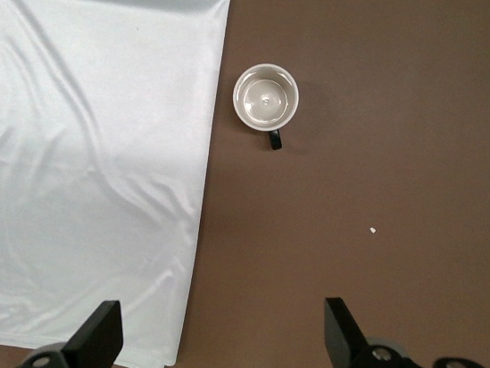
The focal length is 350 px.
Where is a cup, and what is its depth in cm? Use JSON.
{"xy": [265, 94], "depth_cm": 57.5}
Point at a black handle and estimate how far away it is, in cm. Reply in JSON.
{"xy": [275, 136], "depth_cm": 57.0}
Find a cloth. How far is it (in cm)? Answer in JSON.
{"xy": [88, 70], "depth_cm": 58.7}
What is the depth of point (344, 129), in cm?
57.6
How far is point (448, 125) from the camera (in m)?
0.563
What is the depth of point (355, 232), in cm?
59.9
